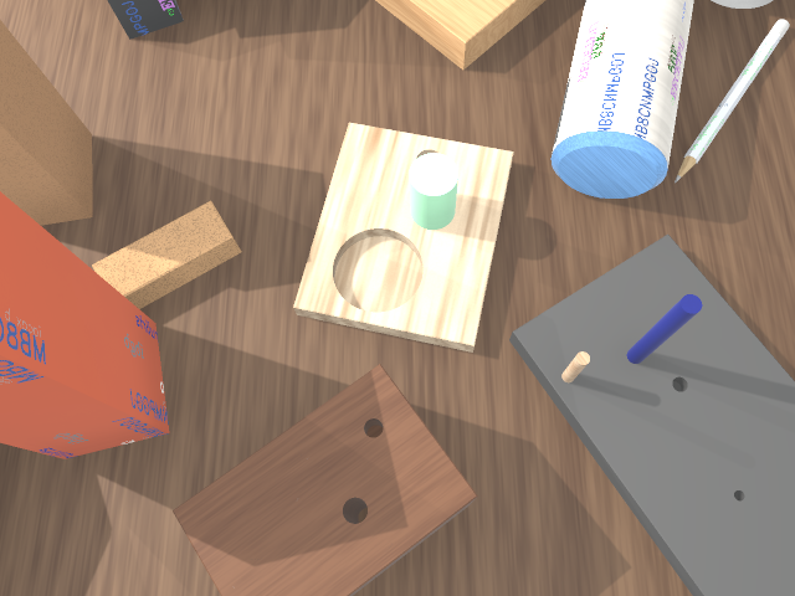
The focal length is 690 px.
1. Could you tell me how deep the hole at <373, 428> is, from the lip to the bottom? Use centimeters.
1.4 centimeters.
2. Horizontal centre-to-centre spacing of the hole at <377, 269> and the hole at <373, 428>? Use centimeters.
8.3 centimeters.
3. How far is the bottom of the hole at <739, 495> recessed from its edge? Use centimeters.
0.6 centimeters.
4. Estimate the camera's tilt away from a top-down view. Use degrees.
20 deg.
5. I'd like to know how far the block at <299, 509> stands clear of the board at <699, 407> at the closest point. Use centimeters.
5.8 centimeters.
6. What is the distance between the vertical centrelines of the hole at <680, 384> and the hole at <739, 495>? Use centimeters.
5.0 centimeters.
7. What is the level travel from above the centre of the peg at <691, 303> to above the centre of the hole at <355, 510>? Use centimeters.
13.7 centimeters.
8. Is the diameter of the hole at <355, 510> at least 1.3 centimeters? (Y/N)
N.
